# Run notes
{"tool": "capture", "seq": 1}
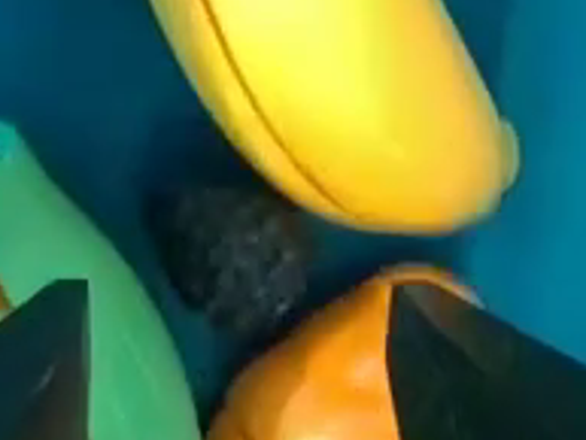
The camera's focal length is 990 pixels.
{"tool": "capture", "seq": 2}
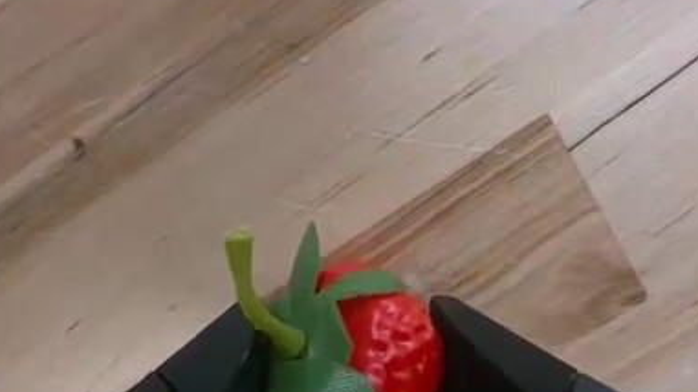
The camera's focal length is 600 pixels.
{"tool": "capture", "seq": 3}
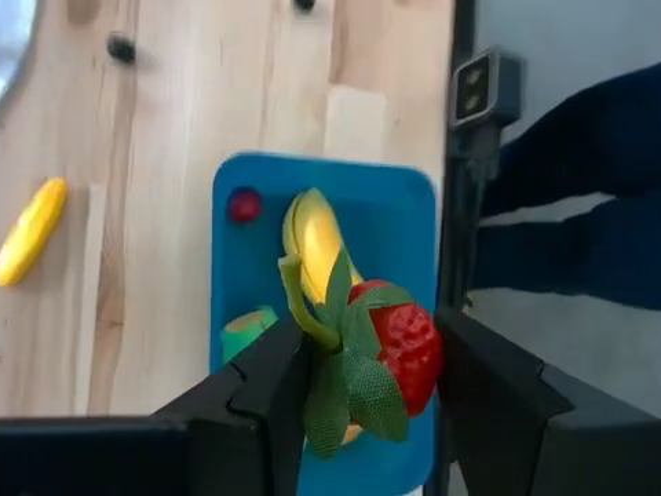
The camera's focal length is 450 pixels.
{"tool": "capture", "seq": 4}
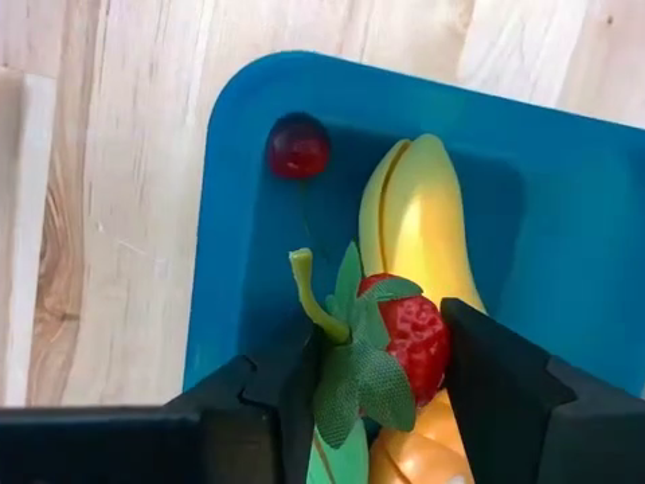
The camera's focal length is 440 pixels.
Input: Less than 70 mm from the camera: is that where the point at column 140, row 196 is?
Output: no
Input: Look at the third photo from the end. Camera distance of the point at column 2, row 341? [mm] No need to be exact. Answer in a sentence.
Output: The photo places the point at column 2, row 341 at a depth of 107 mm.
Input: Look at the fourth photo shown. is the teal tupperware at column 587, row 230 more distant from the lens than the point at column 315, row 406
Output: yes
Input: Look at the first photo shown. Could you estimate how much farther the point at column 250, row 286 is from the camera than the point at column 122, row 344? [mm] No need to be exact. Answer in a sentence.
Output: From the camera, the point at column 250, row 286 is more distant than the point at column 122, row 344 by 28 mm.
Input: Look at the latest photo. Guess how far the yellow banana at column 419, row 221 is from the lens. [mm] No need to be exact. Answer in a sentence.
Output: The photo places the yellow banana at column 419, row 221 at a depth of 136 mm.
